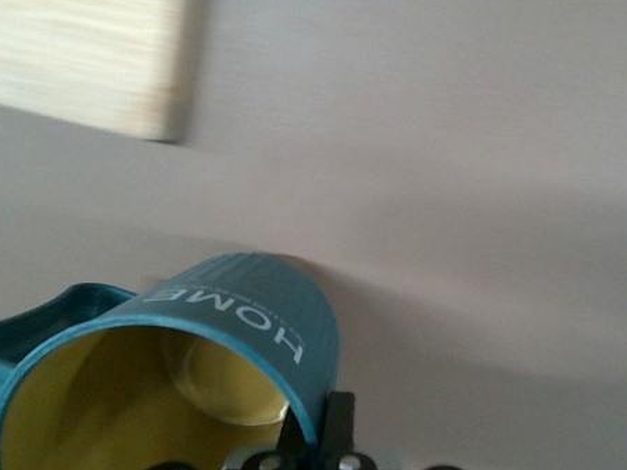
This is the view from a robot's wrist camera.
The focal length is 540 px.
**How far from the camera would you say the spot at (46, 210) is?
[1] 38in
[2] 9in
[3] 5in
[4] 19in**
[2]

**Between the spot at (22, 366) and the cup near (164, 380), which is nearer the lens?
[1] the cup near (164, 380)
[2] the spot at (22, 366)**
[2]

**Estimate the distance from the camera to the spot at (165, 117).
[1] 3in
[2] 2in
[3] 5in
[4] 9in**
[4]

**What's the camera depth reading for the spot at (36, 413)?
[1] 13in
[2] 6in
[3] 9in**
[2]

**Which of the spot at (14, 233) and the spot at (487, 75) is the camera farther from?
[1] the spot at (487, 75)
[2] the spot at (14, 233)**
[2]

**Can you tell how far the spot at (20, 250) is from the camera?
[1] 20in
[2] 10in**
[2]

**In three-dimensional space, how far apart are the spot at (36, 413) and the spot at (20, 250)?
[1] 19in
[2] 4in
[3] 7in
[4] 12in**
[2]

